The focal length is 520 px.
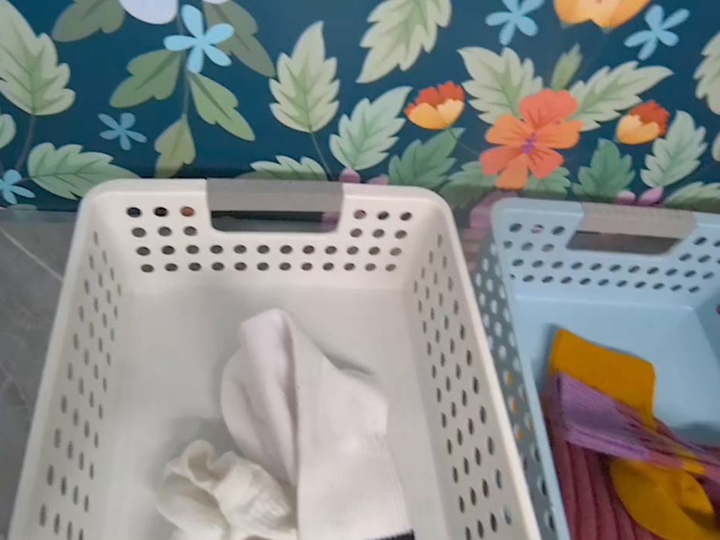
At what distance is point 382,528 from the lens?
26.1 cm

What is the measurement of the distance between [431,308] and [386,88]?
5.42 inches

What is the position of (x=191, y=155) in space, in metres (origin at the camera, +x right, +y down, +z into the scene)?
(-0.120, -0.075, 0.366)

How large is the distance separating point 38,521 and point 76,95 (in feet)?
0.78

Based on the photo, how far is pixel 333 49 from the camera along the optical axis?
31.8cm

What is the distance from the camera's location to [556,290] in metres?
0.39

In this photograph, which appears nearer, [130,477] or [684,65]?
[130,477]

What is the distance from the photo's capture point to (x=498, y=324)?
11.36 inches

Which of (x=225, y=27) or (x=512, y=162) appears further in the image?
(x=512, y=162)

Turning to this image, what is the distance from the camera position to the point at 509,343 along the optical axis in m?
0.28

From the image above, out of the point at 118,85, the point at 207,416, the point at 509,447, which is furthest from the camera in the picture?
the point at 118,85

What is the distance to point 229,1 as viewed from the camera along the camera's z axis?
292mm

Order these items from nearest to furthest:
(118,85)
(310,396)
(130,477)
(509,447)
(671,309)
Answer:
(509,447) → (310,396) → (130,477) → (118,85) → (671,309)

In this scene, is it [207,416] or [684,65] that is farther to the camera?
[684,65]

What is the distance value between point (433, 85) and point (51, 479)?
29.5cm

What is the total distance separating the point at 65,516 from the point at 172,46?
0.24m

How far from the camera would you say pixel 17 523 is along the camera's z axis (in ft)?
0.62

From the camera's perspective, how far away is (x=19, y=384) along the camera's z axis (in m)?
0.30

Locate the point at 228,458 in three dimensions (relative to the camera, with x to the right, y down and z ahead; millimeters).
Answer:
(-63, 84, 242)

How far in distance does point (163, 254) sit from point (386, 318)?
150 mm

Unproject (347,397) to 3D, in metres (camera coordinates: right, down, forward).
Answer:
(-0.008, 0.066, 0.283)

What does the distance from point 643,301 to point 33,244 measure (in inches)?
17.55

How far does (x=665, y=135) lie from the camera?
39.6 cm
